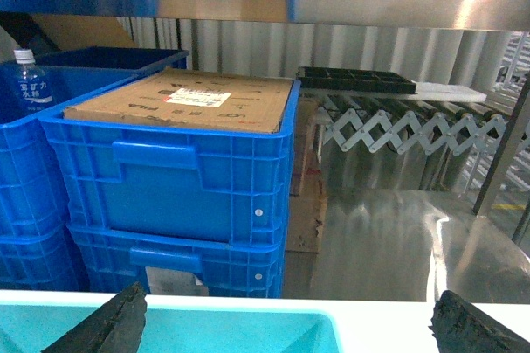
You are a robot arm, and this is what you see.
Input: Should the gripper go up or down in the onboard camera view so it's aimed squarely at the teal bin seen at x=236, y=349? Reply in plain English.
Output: To face the teal bin seen at x=236, y=349 head-on, the arm should shift in its camera frame down.
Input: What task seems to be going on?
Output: It looks like a robot is working at a station with bins and boxes, perhaps to pick or pack items, though no item is in its grip.
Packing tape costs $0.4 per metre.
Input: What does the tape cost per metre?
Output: $0.4 per metre
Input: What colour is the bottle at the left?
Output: The bottle is dark blue.
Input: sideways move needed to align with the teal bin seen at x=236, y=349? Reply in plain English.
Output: In the left-right direction, the teal bin seen at x=236, y=349 is displaced from the claw by 3 centimeters left.
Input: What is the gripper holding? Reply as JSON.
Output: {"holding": null}
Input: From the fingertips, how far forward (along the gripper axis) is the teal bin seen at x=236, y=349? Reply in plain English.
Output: The forward distance from the fingertips along the gripper's pointing direction to the teal bin seen at x=236, y=349 is 14 centimeters.
